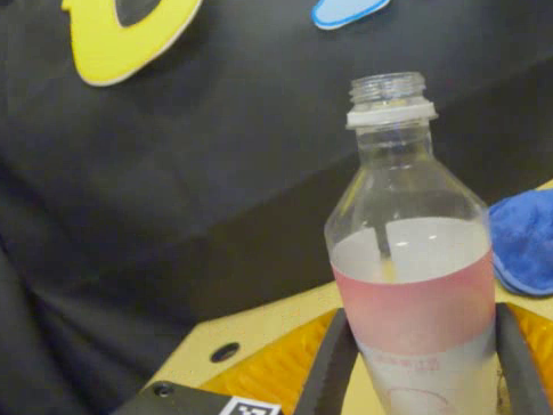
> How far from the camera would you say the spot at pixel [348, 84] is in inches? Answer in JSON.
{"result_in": 18.5}
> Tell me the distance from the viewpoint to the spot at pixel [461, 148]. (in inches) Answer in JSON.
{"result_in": 18.1}
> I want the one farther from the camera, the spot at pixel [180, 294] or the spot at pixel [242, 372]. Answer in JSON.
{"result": "spot at pixel [180, 294]"}
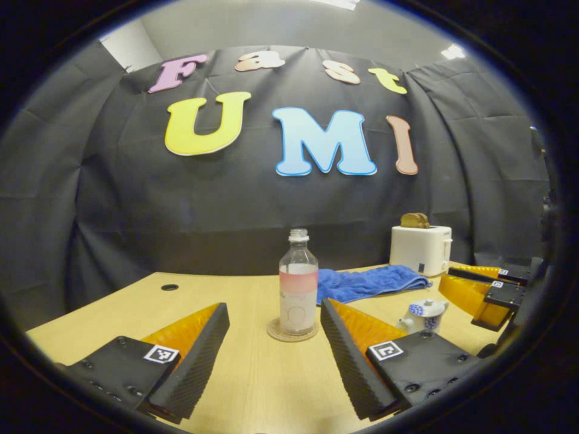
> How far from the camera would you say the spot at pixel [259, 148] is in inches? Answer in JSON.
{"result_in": 24.3}
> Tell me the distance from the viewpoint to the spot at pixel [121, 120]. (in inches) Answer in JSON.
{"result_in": 19.5}
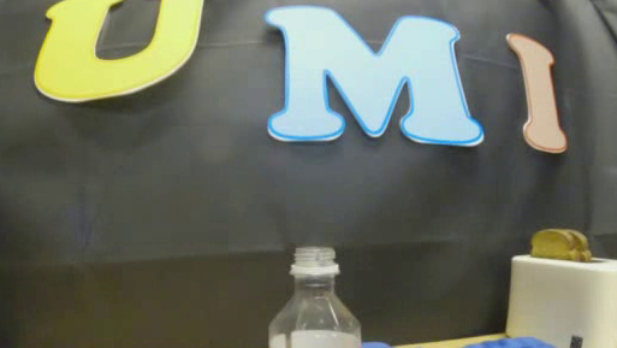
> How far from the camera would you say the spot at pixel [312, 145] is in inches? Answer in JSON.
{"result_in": 24.1}
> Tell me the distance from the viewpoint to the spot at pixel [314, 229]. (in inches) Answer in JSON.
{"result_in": 23.0}
